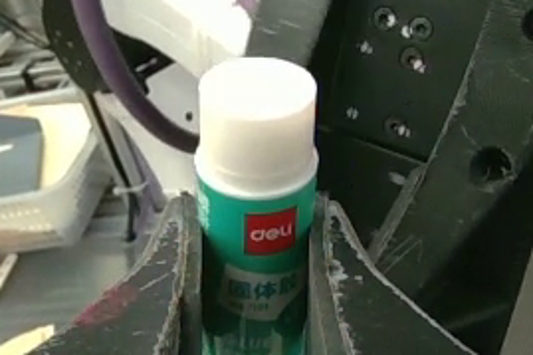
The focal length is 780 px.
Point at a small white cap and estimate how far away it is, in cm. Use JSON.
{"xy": [258, 104], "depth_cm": 11.1}
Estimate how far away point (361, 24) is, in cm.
19.9
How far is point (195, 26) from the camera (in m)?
0.399
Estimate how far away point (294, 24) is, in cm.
19.5
